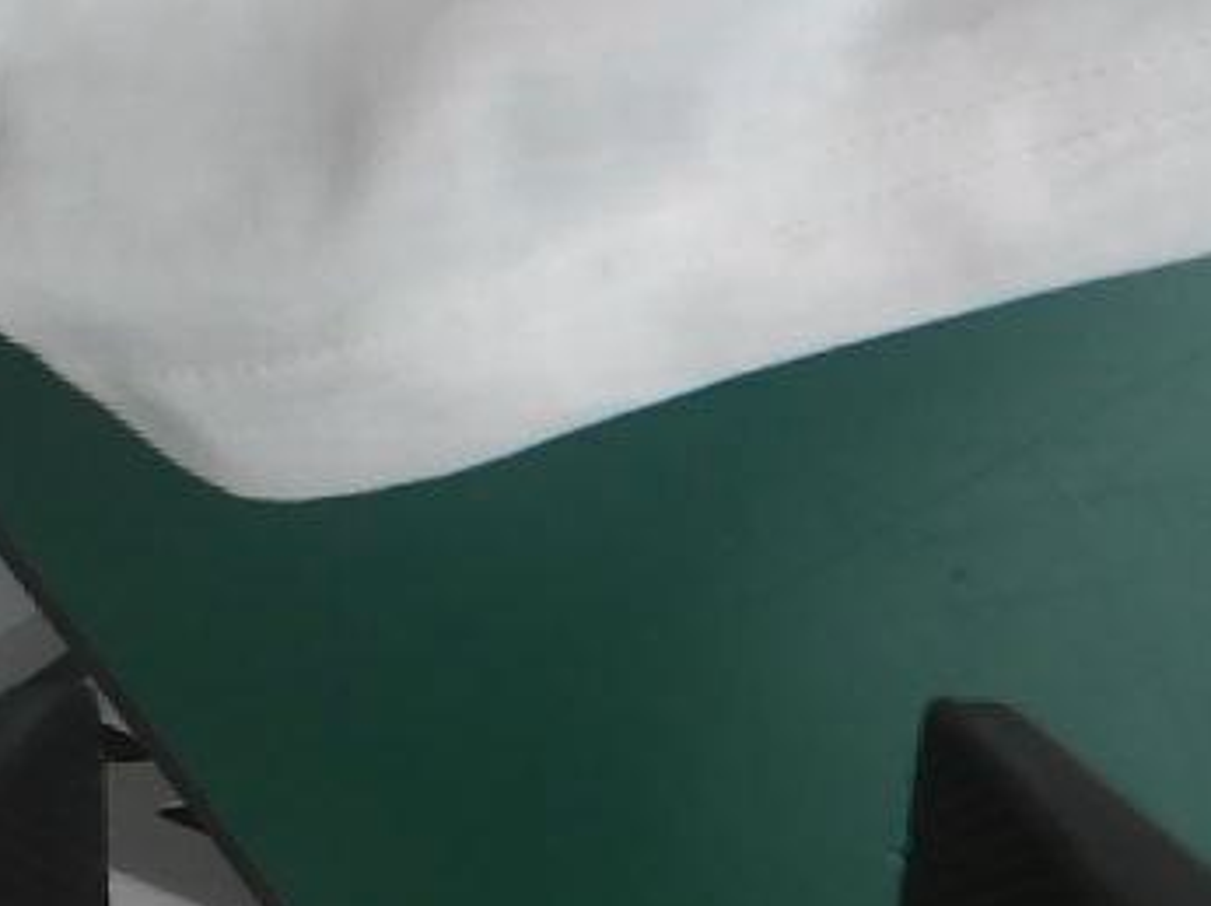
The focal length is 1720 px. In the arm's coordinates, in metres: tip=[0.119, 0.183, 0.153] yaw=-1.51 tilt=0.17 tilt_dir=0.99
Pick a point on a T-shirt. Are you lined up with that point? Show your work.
T-shirt: pixel (526, 22)
Going straight down, the gripper lands at: (590, 477)
Gap right in the picture ≈ -0.007 m
Gap up in the picture ≈ 0.052 m
Picture right, in the arm's axes = (cos(yaw), sin(yaw)) = (cos(-1.51), sin(-1.51)) = (0.061, -0.998)
Picture up, in the arm's axes = (-sin(yaw), cos(yaw)) = (0.998, 0.061)
Move = gap right × picture right + gap up × picture up = -0.007 × (0.061, -0.998) + 0.052 × (0.998, 0.061) = (0.051, 0.010) m
New position = tip + move = (0.119, 0.183) + (0.051, 0.010) = (0.170, 0.193) m
Length of the move = √(0.051² + 0.010²) = 0.052 m
Lined up (within 0.02 m)? 0.052 ≥ 0.02, so no
